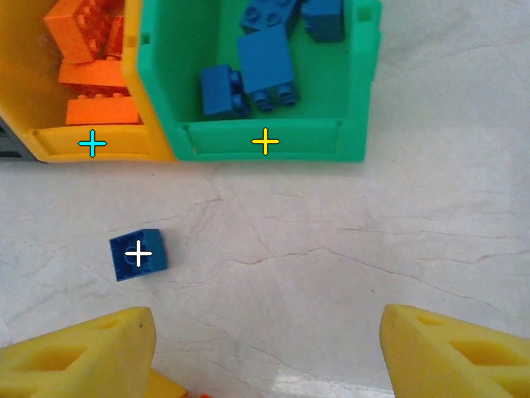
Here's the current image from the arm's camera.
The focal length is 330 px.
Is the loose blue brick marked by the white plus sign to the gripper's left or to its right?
Left
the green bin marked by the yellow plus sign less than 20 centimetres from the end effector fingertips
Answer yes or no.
Yes
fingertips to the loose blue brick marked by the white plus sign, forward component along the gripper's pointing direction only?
12.4 centimetres
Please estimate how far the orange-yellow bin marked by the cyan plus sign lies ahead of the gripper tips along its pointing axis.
15.2 centimetres
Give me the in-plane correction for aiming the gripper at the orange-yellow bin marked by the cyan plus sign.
12.0 centimetres left, 0.8 centimetres up
